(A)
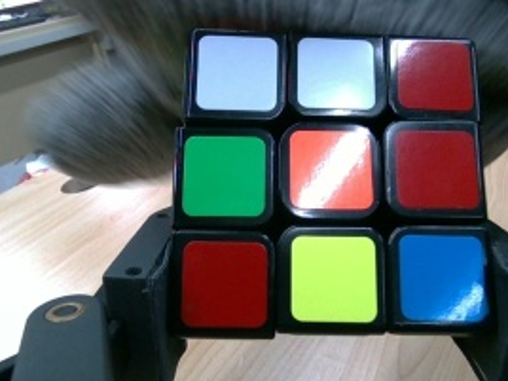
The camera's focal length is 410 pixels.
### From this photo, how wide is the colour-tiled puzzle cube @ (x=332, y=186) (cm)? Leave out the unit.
6.2

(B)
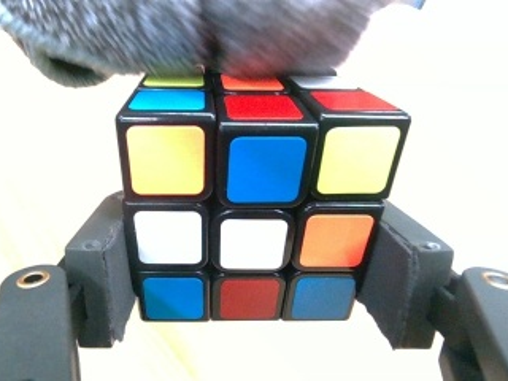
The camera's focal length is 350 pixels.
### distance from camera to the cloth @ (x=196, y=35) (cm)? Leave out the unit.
9.3

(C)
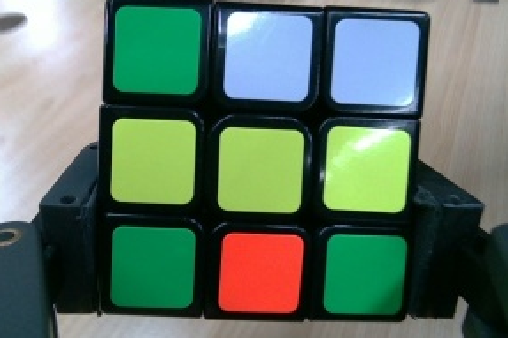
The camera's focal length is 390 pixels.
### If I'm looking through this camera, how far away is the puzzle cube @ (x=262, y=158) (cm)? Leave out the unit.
7.6

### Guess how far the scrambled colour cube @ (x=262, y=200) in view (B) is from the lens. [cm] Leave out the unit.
7.3

